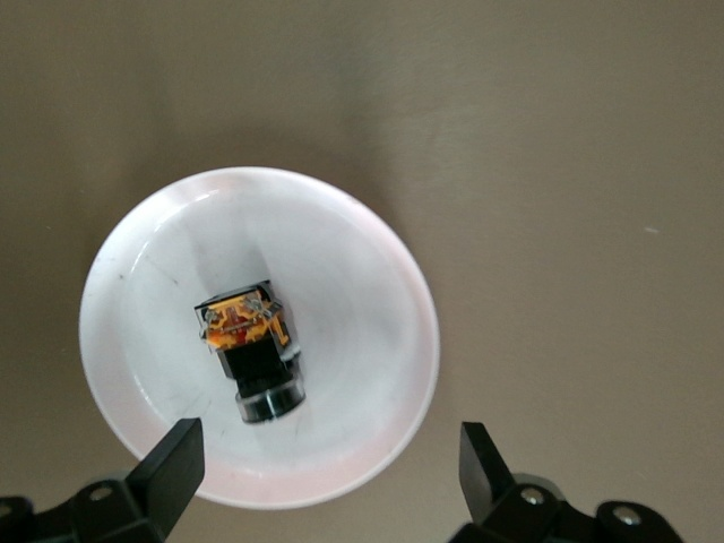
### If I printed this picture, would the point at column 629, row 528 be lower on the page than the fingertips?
Yes.

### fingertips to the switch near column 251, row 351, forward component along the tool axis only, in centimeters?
It's 5.1 centimeters.

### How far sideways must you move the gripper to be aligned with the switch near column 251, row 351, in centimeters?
Best guess: 4.4 centimeters to the left.

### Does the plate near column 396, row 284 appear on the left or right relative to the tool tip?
Right, as far as I can tell.

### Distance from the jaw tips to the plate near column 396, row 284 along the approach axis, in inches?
Approximately 2.7 inches.

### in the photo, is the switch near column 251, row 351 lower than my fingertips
No.

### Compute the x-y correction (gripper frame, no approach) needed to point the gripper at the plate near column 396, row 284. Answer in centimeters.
Move 2.8 centimeters to the right and 4.6 centimeters up.

